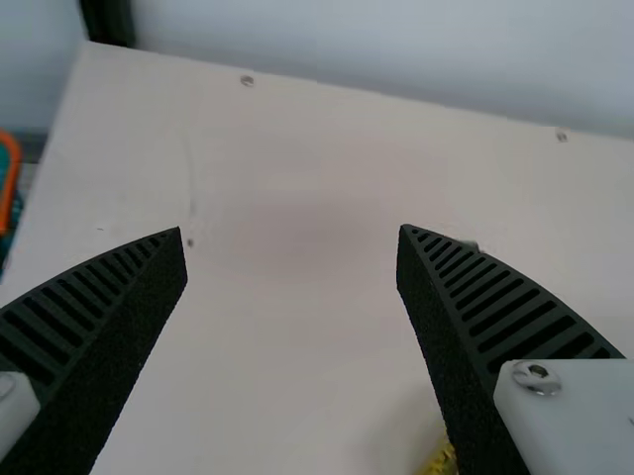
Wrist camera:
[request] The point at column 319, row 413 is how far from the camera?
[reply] It's 300 mm away.
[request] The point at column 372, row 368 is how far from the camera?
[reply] It's 327 mm away.
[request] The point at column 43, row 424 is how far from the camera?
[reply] It's 66 mm away.
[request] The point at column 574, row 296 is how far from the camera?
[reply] It's 424 mm away.
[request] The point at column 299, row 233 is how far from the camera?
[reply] It's 365 mm away.
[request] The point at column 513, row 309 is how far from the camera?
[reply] It's 89 mm away.
